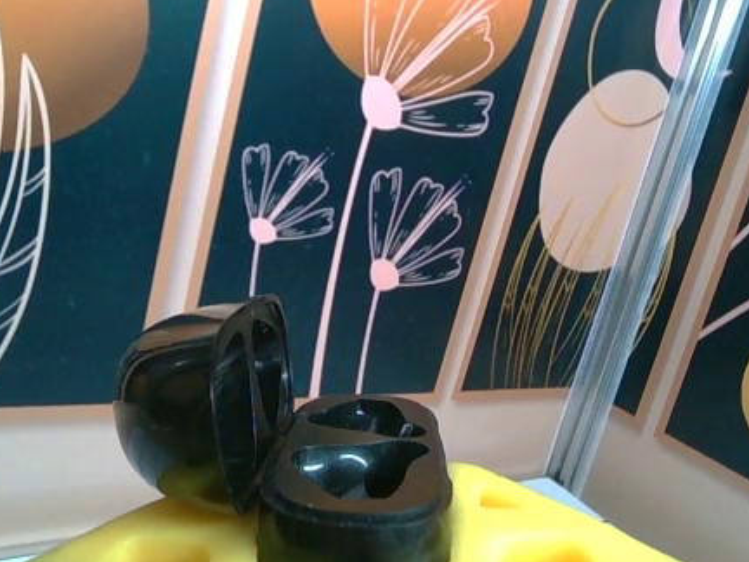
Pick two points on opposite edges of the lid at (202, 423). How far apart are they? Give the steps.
Real size ≈ 2.4 cm
Edge pixels: (202, 307), (202, 503)
Size in pixels = 503 - 307 = 196 px
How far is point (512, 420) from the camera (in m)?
0.882
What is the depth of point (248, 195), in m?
0.589
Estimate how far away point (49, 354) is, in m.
0.539
